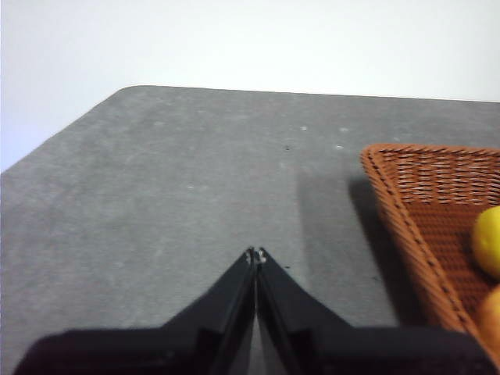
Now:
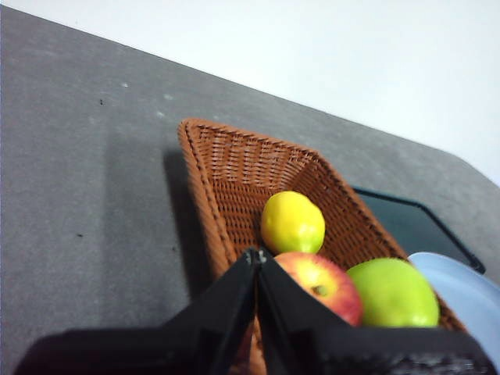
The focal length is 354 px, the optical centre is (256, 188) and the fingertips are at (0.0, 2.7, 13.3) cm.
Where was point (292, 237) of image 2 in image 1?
out of view
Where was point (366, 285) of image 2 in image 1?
out of view
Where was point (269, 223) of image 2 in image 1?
[485, 245]
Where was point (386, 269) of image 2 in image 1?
out of view
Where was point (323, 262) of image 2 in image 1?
out of view
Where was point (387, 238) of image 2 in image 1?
out of view
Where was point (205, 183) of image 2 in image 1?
[399, 208]
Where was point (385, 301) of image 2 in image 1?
out of view
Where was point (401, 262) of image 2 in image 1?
out of view
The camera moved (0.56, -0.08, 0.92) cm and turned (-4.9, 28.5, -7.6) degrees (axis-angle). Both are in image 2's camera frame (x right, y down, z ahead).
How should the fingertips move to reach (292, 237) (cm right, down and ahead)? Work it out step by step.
In image 1: out of view, so can't triangulate
Estimated depth ≈ 29.6 cm
Right of the camera = (x - centre x) · depth / focal length = (292 - 256) · 29.6 / 354 = 3.0 cm
Down from the camera = (y - centre y) · depth / focal length = (237 - 188) · 29.6 / 354 = 4.1 cm
From the fingertips = (right, down, depth) - fingertips = (3.0, 4.1, 29.6) - (0.0, 2.7, 13.3) = (3.0, 1.4, 16.3) cm
Would closing now pinch that exact spot? no
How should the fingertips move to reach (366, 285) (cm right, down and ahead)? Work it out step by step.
In image 1: out of view, so can't triangulate
Estimated depth ≈ 25.7 cm
Right of the camera = (x - centre x) · depth / focal length = (366 - 256) · 25.7 / 354 = 8.0 cm
Down from the camera = (y - centre y) · depth / focal length = (285 - 188) · 25.7 / 354 = 7.0 cm
From the fingertips = (right, down, depth) - fingertips = (8.0, 7.0, 25.7) - (0.0, 2.7, 13.3) = (8.0, 4.3, 12.4) cm
Would closing now pinch that exact spot? no
